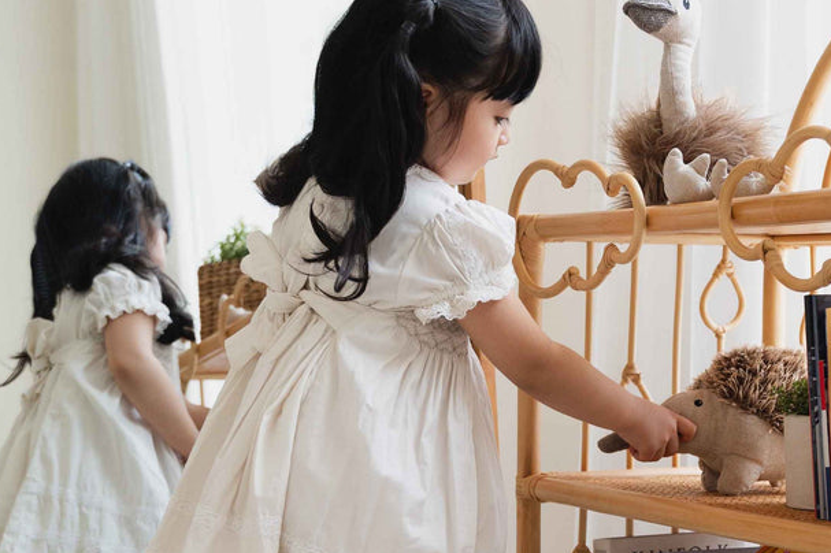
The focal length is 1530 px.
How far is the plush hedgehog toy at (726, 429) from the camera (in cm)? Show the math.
Edge pixels: (737, 347), (737, 494)
True span: about 14.0 cm
Span in pixels = 494 - 347 = 147 px
Depth = focal length * true span / span in pixels = 1530 * 14.0 / 147 = 145.7 cm
